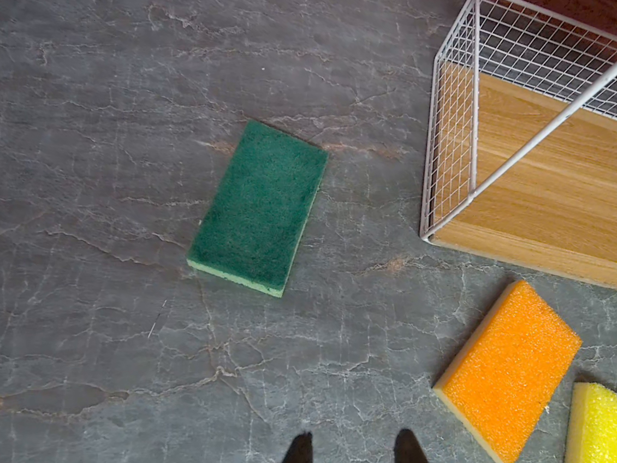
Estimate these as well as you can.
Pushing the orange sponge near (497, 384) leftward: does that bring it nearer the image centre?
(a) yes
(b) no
a

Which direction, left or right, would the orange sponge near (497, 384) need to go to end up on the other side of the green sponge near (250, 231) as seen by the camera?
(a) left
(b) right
a

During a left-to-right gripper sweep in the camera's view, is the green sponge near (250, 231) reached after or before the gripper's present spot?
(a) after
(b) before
b

